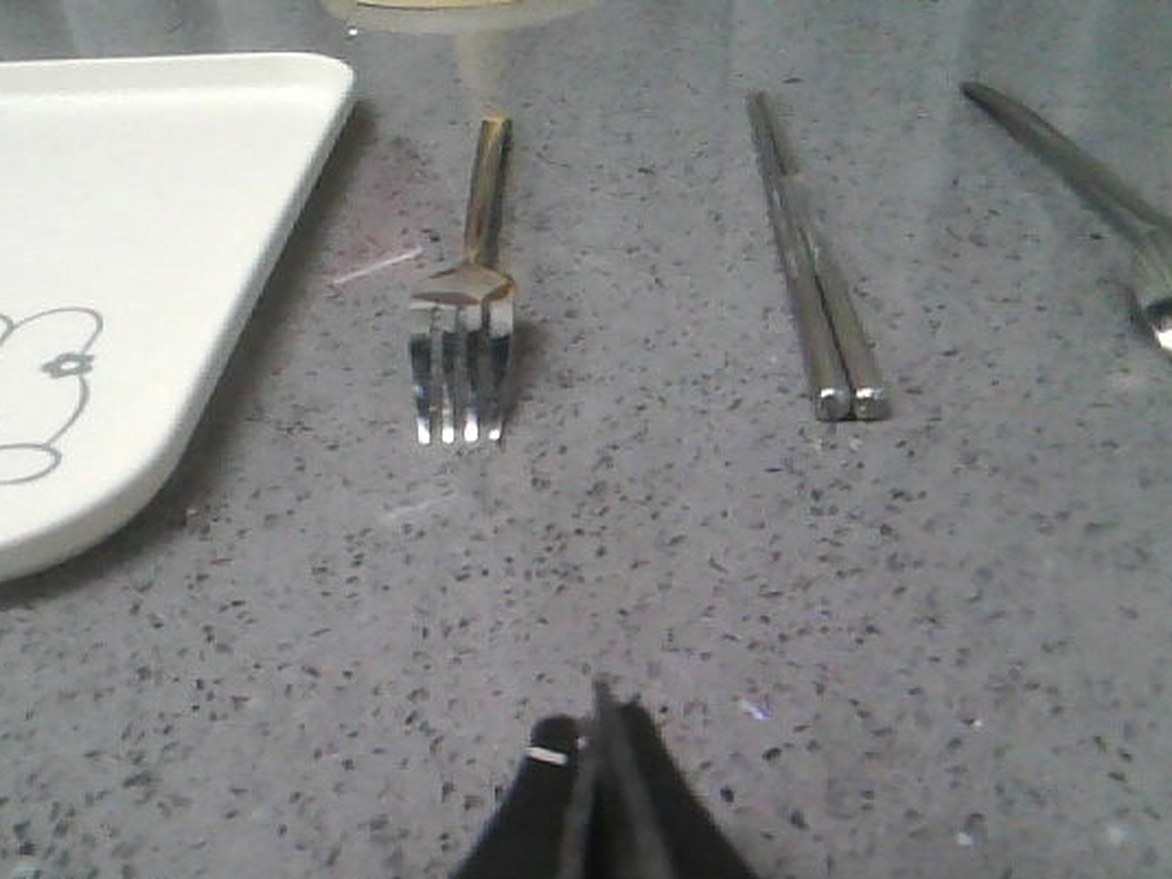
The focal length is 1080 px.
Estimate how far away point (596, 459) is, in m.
0.21
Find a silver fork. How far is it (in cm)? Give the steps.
Location: (467, 310)
Edge pixels: (428, 279), (511, 279)
Size in the image = 511 − 428 = 83 px
Real size ≈ 1.9 cm
Distance from the camera = focal length × real size / size in the image = 1080 × 1.9 / 83 = 24.7 cm
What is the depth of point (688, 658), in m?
0.17
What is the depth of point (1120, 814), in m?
0.15
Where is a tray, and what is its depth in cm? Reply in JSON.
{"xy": [62, 286], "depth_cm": 28.0}
